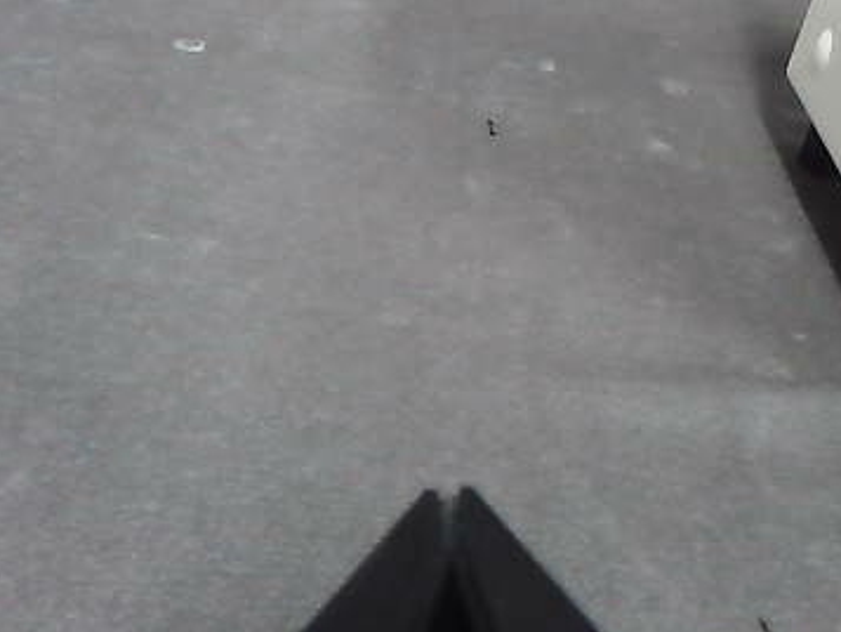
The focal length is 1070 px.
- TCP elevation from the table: 0.119 m
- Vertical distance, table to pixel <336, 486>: 0.000 m
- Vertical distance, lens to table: 0.211 m
